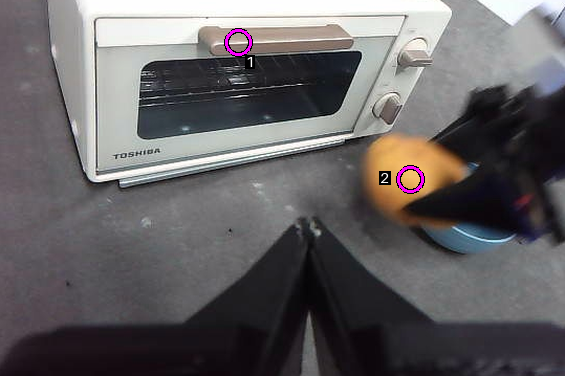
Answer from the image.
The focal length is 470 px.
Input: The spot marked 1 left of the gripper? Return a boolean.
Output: True
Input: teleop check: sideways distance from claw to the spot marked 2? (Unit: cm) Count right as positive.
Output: +8.2
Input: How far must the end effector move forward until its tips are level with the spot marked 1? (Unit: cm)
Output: 26.2
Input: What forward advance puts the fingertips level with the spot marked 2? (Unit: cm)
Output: 24.4
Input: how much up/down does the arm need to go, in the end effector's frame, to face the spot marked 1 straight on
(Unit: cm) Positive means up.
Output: +1.1
